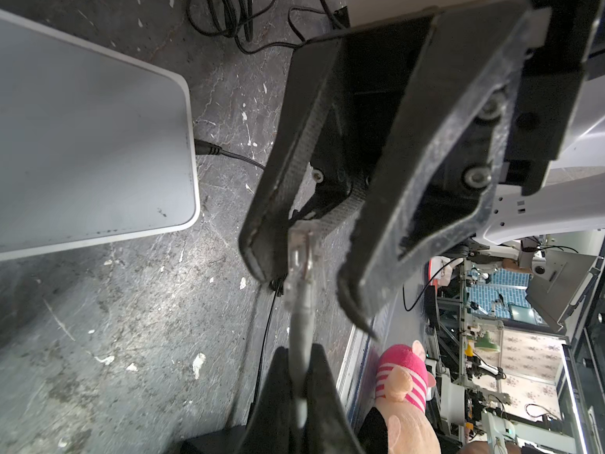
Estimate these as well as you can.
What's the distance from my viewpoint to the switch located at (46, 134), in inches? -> ~3.3 inches
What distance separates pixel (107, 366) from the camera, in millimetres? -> ~119 millimetres
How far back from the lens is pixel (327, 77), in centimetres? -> ~8.0 centimetres
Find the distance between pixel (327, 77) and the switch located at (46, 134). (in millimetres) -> ~93 millimetres
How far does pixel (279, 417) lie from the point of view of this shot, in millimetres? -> ~66 millimetres
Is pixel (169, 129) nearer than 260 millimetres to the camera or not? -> Yes
